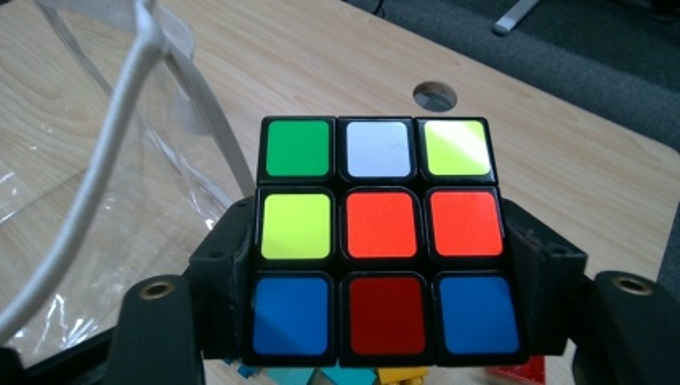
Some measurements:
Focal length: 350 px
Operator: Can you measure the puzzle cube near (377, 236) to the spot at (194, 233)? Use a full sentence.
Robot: From the puzzle cube near (377, 236) to the spot at (194, 233) it is 26.1 centimetres.
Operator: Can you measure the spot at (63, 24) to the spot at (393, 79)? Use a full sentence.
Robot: From the spot at (63, 24) to the spot at (393, 79) it is 30.3 centimetres.
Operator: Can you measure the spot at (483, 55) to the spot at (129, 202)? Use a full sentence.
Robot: From the spot at (483, 55) to the spot at (129, 202) it is 146.7 centimetres.
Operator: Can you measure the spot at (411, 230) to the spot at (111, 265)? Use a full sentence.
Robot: From the spot at (411, 230) to the spot at (111, 265) it is 29.4 centimetres.
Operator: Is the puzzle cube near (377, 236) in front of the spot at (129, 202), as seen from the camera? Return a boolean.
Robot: true
